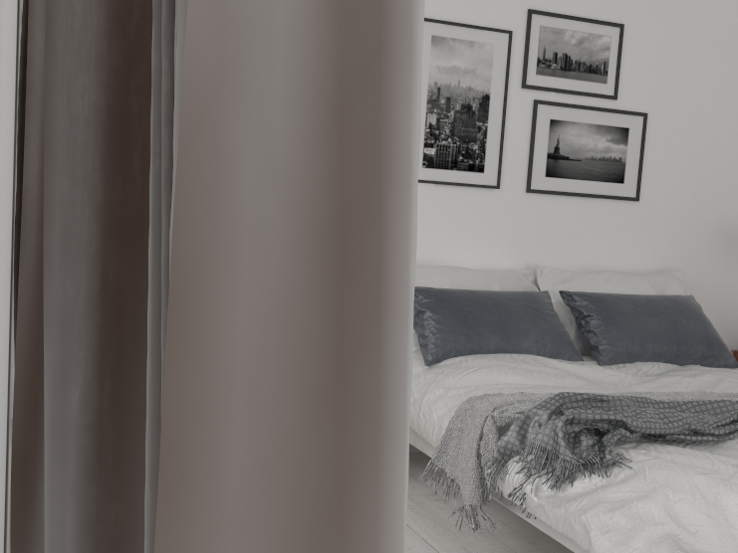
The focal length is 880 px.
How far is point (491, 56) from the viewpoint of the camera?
15.0 ft

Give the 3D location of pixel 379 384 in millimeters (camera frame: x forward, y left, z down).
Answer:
(306, -4, 38)

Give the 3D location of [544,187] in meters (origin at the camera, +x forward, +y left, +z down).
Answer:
(4.77, -0.94, -0.48)

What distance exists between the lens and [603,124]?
4.86 metres

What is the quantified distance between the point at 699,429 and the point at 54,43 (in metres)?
2.68

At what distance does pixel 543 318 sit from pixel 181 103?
13.1 feet

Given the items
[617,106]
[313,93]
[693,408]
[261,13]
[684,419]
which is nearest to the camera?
[261,13]

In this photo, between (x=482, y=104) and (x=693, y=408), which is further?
(x=482, y=104)

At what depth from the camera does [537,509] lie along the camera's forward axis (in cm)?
270

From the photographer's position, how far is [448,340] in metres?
3.89

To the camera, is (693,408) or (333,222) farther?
(693,408)

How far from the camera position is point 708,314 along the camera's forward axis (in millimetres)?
5255

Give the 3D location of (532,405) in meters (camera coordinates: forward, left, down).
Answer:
(3.02, -0.56, 0.44)

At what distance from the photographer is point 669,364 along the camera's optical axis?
4321 mm

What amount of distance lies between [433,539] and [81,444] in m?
2.75

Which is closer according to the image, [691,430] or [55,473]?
[55,473]

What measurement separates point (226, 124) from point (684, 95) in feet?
17.1

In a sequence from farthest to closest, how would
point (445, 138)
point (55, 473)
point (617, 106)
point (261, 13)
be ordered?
point (617, 106), point (445, 138), point (55, 473), point (261, 13)

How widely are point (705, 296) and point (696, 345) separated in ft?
3.19

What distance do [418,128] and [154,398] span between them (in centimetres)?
34

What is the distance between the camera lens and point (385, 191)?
12.1 inches

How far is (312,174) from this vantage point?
291 mm

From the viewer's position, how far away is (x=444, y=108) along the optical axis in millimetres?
4518
